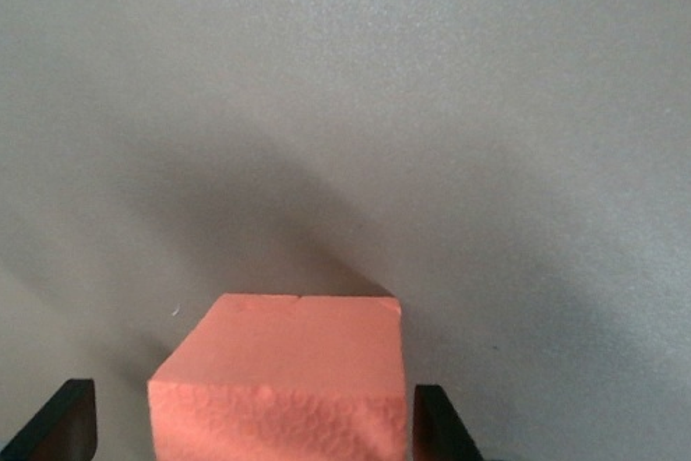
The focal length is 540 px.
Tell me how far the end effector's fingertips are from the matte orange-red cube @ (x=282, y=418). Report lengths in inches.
1.7

